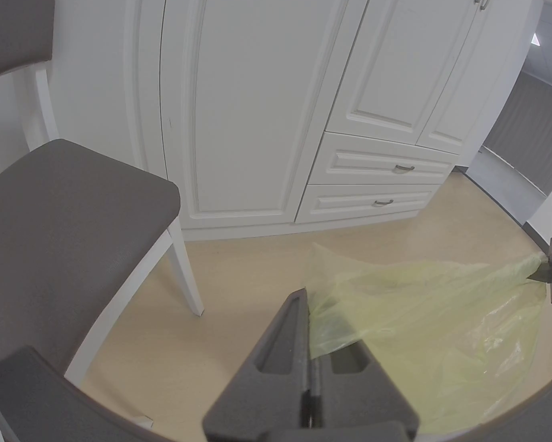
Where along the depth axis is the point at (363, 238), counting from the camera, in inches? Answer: approximately 34.7 in
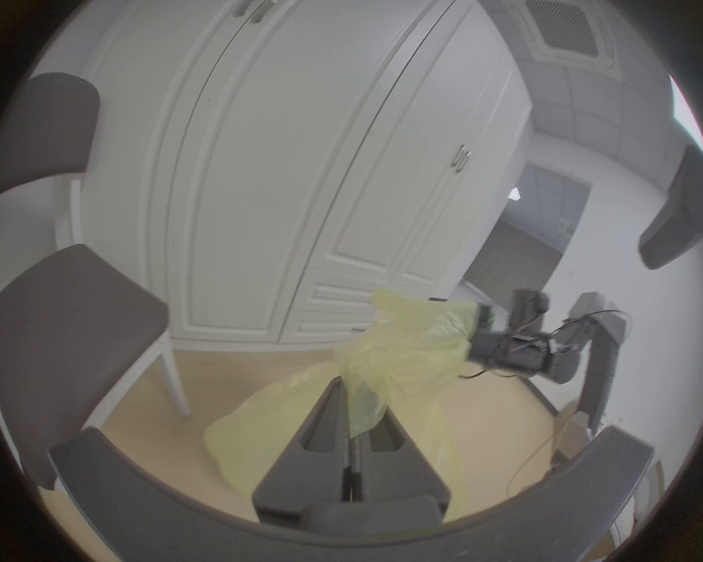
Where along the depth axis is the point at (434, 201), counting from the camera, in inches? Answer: approximately 26.3 in
